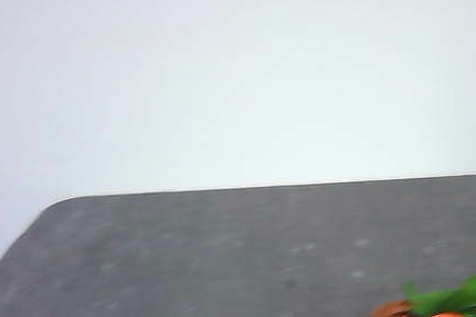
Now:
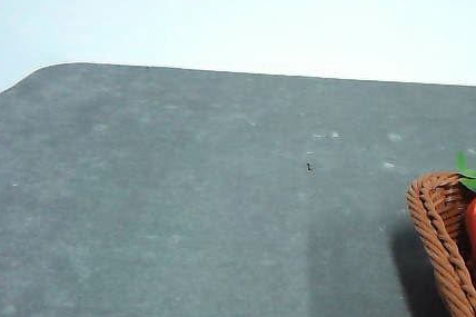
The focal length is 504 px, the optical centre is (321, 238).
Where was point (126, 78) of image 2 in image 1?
[124, 208]
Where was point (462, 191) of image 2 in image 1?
out of view
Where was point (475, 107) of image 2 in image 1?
[431, 201]
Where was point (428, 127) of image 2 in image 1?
[391, 228]
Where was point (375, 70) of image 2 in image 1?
[342, 174]
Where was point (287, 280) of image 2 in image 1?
out of view
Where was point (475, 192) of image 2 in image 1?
out of view
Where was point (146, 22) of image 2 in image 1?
[138, 157]
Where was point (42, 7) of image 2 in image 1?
[45, 154]
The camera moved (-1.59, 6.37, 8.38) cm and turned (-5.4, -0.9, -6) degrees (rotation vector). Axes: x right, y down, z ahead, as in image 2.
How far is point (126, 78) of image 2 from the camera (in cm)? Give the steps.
Same point in image 1: (124, 208)
Lens distortion: small
With the camera's turn undone = (124, 208) rotated by (5.4, 0.9, 6) degrees = (137, 140)
Parallax in y = 140 - 78 = 62 px
Pixels from centre = 140 - 238 = -98 px
Depth = (focal length * move down - pixels from centre * move ahead) / parallax = (504 * 6.37 - (-98) * 8.38) / 62 = (3210.48 - (-821.24)) / 62 = 4031.72 / 62 = 65.0 cm
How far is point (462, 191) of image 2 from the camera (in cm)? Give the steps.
Same point in image 1: out of view, so can't triangulate
Depth by eye ≈ 33.3 cm
